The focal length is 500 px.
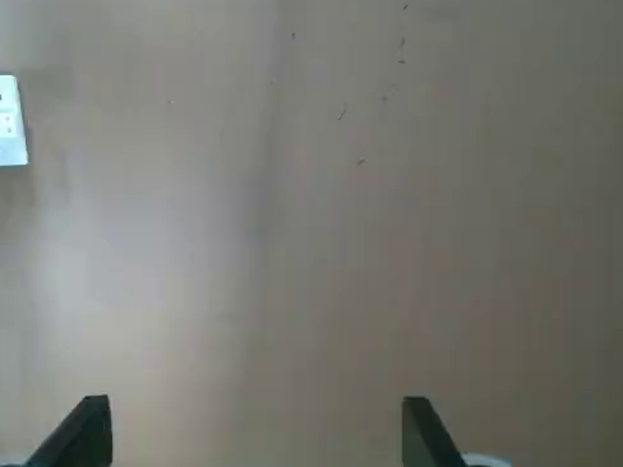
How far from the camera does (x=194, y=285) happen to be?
0.595m

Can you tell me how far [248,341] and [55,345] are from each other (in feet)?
0.811

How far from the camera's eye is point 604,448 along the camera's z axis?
653mm

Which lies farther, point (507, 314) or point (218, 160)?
point (507, 314)

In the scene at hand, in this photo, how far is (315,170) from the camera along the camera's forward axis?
1.850 ft

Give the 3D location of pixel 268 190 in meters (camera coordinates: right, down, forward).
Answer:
(-0.050, -0.049, 0.568)

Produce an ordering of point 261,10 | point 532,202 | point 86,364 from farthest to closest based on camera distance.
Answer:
1. point 86,364
2. point 532,202
3. point 261,10

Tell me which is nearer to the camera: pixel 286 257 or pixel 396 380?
pixel 286 257

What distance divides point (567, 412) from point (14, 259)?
716 mm

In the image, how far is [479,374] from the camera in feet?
2.055

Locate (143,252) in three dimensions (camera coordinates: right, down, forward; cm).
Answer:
(-20.2, 2.2, 58.4)

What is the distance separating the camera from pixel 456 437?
647 millimetres

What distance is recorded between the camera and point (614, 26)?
531 millimetres

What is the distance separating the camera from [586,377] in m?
0.628

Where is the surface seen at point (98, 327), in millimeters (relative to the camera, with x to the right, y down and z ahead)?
(-267, 118, 607)

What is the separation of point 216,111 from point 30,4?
0.758 ft

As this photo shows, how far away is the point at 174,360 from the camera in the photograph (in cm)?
61.9

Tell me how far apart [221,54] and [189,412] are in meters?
0.446

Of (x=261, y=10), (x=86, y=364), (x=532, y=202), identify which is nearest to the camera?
(x=261, y=10)

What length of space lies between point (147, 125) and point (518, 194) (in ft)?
1.408

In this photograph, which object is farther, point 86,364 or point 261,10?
point 86,364

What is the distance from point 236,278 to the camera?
59.3cm

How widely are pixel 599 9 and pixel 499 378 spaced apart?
1.421ft
